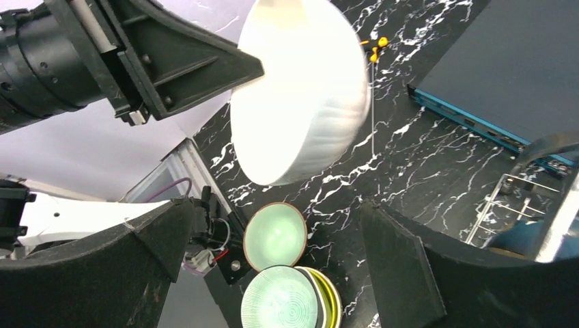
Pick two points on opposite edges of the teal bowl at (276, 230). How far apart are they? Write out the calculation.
Real size ≈ 11.6 cm
Edges: (243, 240), (307, 230)
Apparent size = √((307 − 243)² + (240 − 230)²) = 65 px
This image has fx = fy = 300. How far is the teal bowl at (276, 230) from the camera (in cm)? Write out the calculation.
Distance from the camera = focal length × real size ÷ apparent size = 300 × 11.6 ÷ 65 = 53.5 cm
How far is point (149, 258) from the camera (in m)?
0.102
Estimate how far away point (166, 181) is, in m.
0.752
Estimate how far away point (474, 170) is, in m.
0.461
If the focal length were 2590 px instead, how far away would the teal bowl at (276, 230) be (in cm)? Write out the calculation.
Distance from the camera = focal length × real size ÷ apparent size = 2590 × 11.6 ÷ 65 = 462.2 cm
